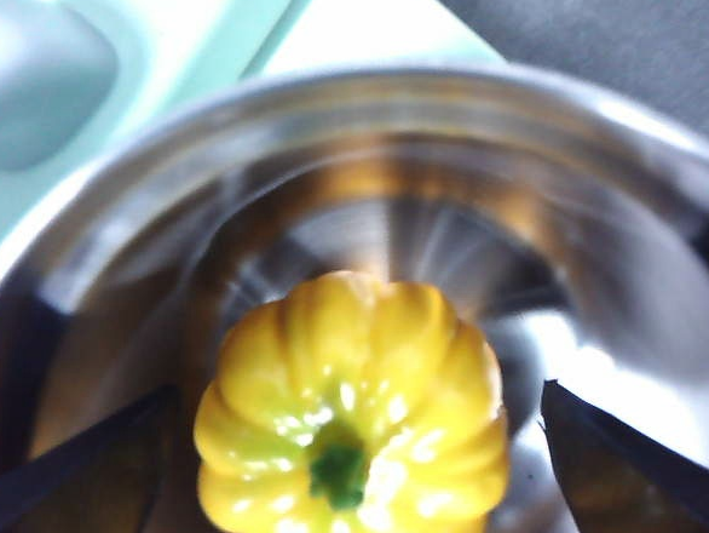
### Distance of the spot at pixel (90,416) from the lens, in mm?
143 mm.

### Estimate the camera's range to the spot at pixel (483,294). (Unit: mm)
181 mm.

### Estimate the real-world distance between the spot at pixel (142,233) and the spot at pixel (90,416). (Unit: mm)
50 mm.

